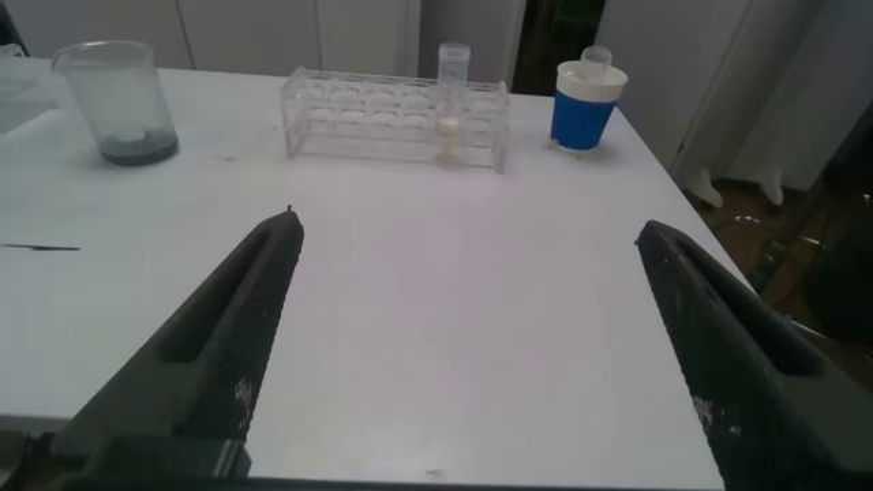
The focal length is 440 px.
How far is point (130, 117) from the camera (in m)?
0.421
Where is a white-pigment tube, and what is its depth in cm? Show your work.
Location: (453, 100)
Endpoints: (447, 165), (455, 44)
Span in the image = √((455 - 447)² + (165 - 44)²) = 121 px
Physical span ≈ 12.3 cm
Depth = focal length × physical span / span in the image = 440 × 12.3 / 121 = 44.7 cm
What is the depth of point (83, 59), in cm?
41.0
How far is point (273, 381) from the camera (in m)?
0.278
